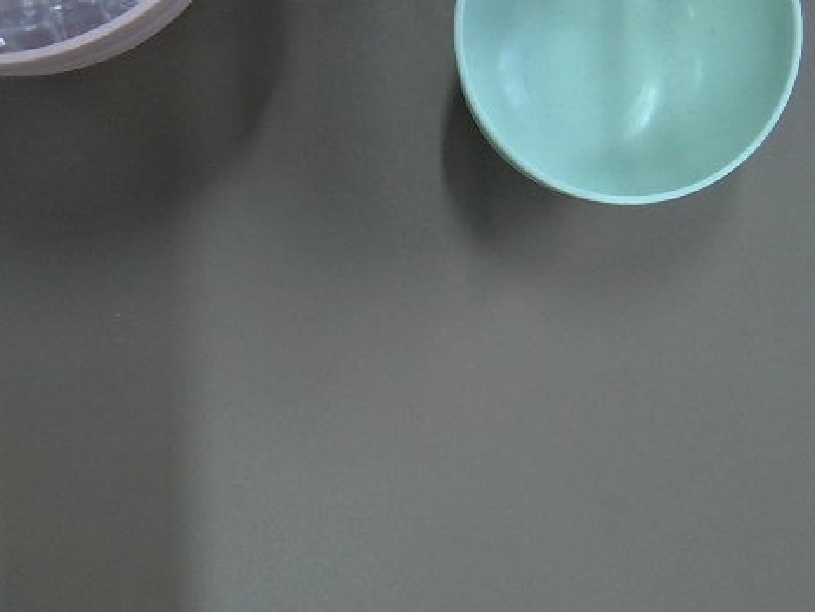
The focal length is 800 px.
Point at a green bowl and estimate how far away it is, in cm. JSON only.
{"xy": [630, 39], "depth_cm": 36.3}
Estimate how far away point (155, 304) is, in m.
0.366
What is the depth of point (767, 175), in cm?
37.1
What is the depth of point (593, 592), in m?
0.373
